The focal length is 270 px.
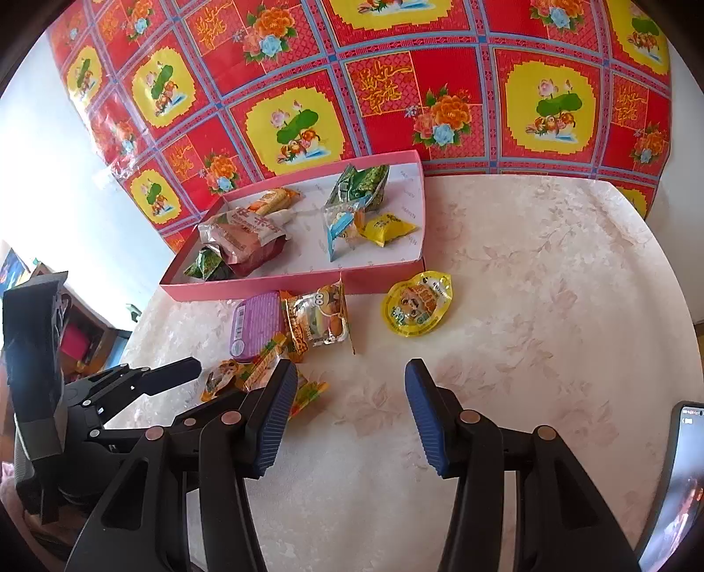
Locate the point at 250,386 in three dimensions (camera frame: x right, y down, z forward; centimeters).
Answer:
(-6.4, 5.8, 15.5)

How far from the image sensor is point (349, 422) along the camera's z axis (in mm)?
147

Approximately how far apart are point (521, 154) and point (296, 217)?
0.272 metres

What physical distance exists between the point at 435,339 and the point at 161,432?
6.02 inches

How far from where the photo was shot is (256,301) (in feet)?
0.677

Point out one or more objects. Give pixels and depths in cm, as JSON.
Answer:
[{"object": "yellow jelly cup", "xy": [416, 303], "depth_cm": 16.3}]

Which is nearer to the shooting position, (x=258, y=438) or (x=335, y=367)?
(x=258, y=438)

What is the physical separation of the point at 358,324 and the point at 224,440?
13.2 cm

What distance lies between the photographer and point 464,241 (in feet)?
0.680

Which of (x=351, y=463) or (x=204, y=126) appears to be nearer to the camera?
(x=351, y=463)

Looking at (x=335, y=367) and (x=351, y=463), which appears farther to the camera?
(x=335, y=367)

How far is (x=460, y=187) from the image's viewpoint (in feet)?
0.837

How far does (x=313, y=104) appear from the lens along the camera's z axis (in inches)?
9.36

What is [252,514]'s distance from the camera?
12.0 cm

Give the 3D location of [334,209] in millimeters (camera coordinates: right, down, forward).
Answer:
(-16, -73, 224)

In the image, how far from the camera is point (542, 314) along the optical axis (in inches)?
5.85

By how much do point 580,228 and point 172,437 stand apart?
0.307 m

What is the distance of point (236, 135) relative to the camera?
27.3cm
